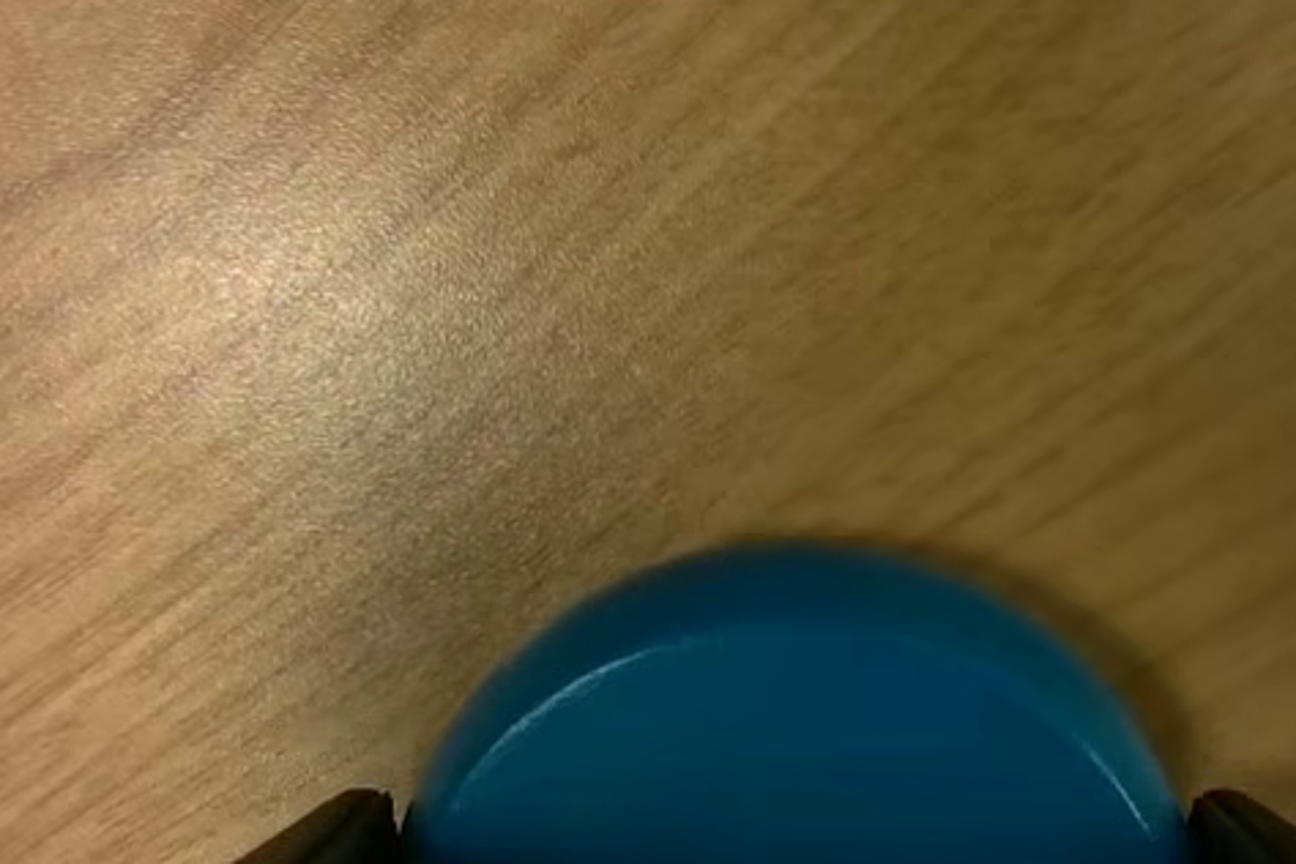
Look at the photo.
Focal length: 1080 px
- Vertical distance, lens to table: 9.4 centimetres
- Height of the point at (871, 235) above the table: 0.0 centimetres
